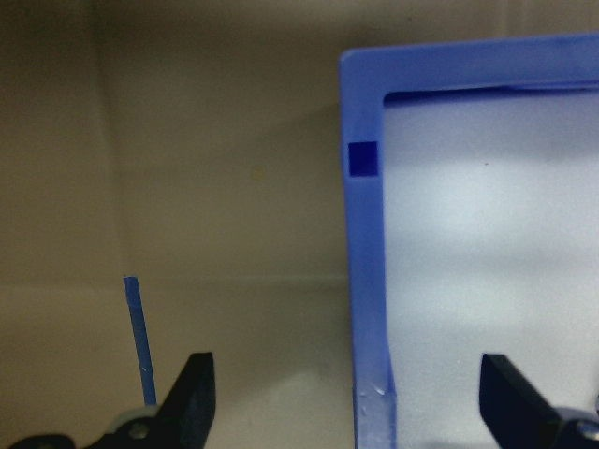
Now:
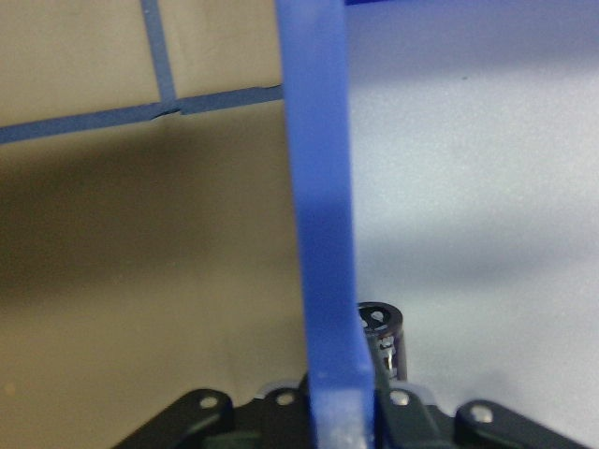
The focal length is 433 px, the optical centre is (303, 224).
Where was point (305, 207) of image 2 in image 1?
moved
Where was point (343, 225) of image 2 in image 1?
moved
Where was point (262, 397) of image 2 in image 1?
on the gripper
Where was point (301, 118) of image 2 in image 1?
moved
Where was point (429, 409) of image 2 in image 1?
on the gripper
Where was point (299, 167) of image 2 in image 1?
moved
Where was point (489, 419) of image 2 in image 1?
on the gripper
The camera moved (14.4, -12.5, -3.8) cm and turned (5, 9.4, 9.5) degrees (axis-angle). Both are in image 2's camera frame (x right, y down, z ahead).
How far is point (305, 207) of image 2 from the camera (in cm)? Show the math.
Match in image 1: it moved, so can't triangulate
Depth by eye ≈ 8.7 cm
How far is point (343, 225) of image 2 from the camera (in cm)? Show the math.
Match in image 1: it moved, so can't triangulate
Depth by eye ≈ 8.9 cm
